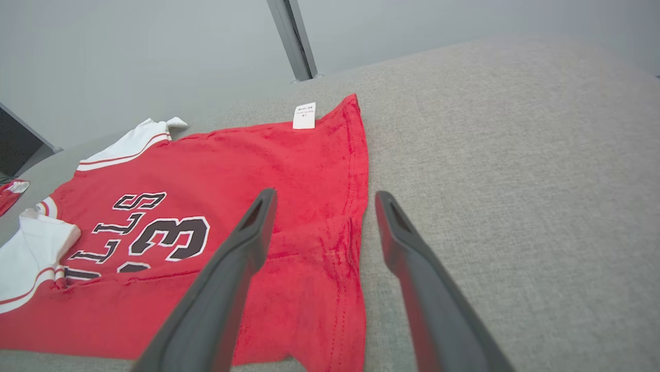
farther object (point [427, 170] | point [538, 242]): point [427, 170]
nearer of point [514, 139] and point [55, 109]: point [514, 139]
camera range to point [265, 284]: 6.4 in
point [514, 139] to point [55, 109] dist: 48.0 in
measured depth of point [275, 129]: 11.1 in
